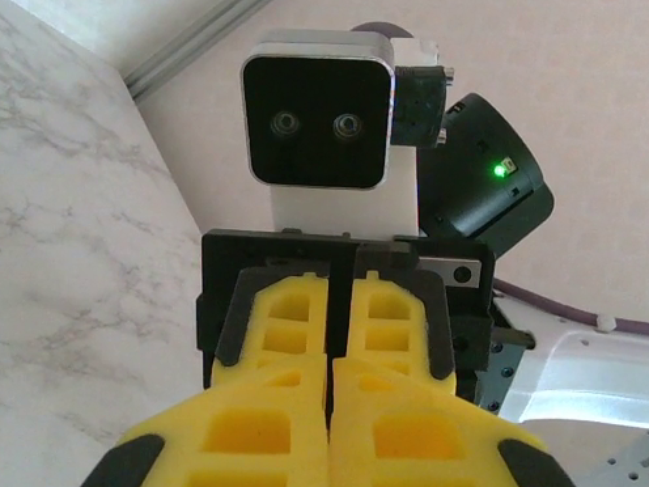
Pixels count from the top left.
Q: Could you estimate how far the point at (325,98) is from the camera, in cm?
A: About 14.0 centimetres.
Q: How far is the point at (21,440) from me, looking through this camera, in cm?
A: About 32.4 centimetres.
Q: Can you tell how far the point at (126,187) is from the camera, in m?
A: About 0.641 metres.
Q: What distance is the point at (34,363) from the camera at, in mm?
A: About 366 millimetres.
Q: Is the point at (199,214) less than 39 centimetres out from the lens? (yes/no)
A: No.
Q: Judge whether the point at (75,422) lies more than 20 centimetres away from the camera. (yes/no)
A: Yes.
